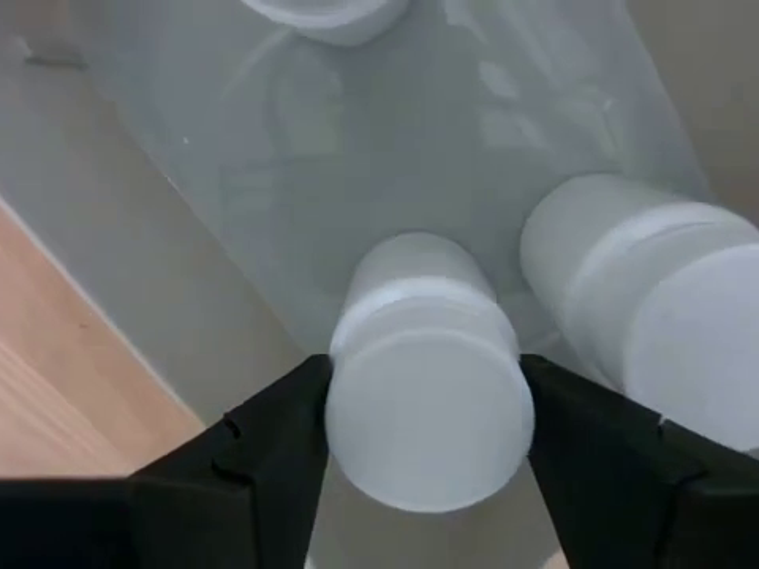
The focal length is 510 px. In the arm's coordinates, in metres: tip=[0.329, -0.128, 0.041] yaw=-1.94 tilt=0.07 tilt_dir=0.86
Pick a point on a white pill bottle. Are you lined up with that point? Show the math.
White pill bottle: at (421, 380)
Going straight down, the gripper lands at: (421, 372)
Error right in the picture ~ -0.002 m
Error up in the picture ~ 0.012 m
Picture right, in the arm's axes = (cos(yaw), sin(yaw)) = (cos(-1.94), sin(-1.94)) = (-0.361, -0.933)
Picture up, in the arm's axes = (-sin(yaw), cos(yaw)) = (0.933, -0.361)
Move = error right * picture right + error up * picture up = -0.002 * (-0.361, -0.933) + 0.012 * (0.933, -0.361) = (0.012, -0.002) m
New position = tip + move = (0.329, -0.128) + (0.012, -0.002) = (0.341, -0.130) m
Distance to move = sqrt(0.012**2 + (-0.002)**2) = 0.012 m
Lined up (within 0.02 m)? 0.012 < 0.02, so yes
